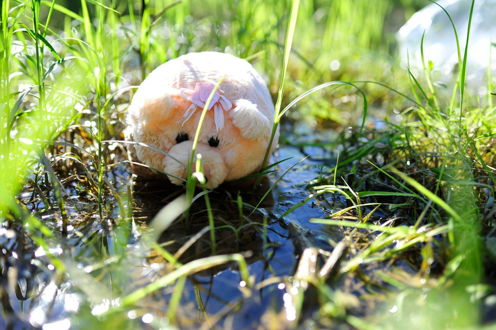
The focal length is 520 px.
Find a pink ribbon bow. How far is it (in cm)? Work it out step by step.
Position in the image: (201, 100)
Endpoints: (180, 89), (226, 111)
Apparent span = sqrt((226 - 180)^2 + (111 - 89)^2) = 51 px
Real span ≈ 4.8 cm
Depth = focal length * real span / apparent span = 520 * 4.8 / 51 = 48.9 cm
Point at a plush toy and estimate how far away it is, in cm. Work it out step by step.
Position in the image: (184, 109)
Endpoints: (124, 132), (273, 106)
Apparent span = sqrt((273 - 124)^2 + (132 - 106)^2) = 151 px
Real span ≈ 14.3 cm
Depth = focal length * real span / apparent span = 520 * 14.3 / 151 = 49.2 cm
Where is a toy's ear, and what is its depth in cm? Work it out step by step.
Position in the image: (249, 120)
Endpoints: (234, 102), (263, 135)
Apparent span = sqrt((263 - 234)^2 + (135 - 102)^2) = 44 px
Real span ≈ 4.1 cm
Depth = focal length * real span / apparent span = 520 * 4.1 / 44 = 48.5 cm
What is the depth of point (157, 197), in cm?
52.6
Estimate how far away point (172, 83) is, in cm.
49.3
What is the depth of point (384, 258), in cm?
41.4
